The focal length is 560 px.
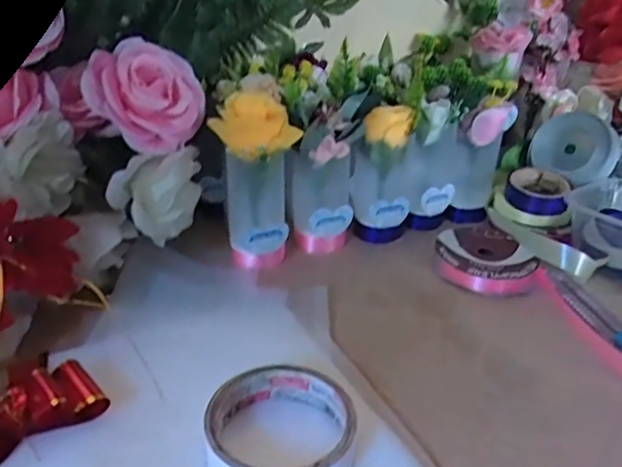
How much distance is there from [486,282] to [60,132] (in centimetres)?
37.5

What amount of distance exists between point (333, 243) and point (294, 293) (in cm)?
9.7

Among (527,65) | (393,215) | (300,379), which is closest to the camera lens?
(300,379)

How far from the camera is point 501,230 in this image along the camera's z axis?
22.46 inches

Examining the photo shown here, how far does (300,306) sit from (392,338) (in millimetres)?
81

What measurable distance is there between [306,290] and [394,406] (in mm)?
141

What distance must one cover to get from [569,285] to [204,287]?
32.2cm

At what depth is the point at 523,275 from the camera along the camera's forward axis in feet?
1.622

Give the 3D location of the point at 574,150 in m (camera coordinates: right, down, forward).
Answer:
(0.283, -0.089, 0.599)

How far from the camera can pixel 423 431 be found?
345 mm

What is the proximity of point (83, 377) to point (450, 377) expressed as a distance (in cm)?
24.6

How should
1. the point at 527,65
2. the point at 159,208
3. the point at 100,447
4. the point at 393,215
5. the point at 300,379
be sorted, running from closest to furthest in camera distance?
the point at 100,447, the point at 300,379, the point at 159,208, the point at 393,215, the point at 527,65

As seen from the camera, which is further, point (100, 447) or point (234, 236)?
point (234, 236)

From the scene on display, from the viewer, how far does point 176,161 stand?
1.507 feet

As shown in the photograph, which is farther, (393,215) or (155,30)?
(393,215)

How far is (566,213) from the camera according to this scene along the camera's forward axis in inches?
21.62

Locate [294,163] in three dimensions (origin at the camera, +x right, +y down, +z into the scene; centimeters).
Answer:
(-1.5, -6.3, 50.4)

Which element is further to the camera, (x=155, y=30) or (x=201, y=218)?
(x=201, y=218)

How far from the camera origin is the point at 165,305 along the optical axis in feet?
1.488

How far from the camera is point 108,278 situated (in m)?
0.442

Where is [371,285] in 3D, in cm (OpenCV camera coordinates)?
(5.2, 4.5, 47.7)

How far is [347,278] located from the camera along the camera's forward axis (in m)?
0.483

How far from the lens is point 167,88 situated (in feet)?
1.477
